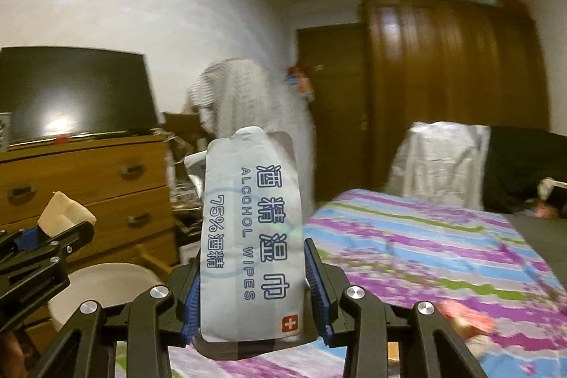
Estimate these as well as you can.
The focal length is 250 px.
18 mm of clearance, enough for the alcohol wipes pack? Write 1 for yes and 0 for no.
0
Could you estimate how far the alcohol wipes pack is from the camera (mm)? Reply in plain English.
About 97 mm from the camera.
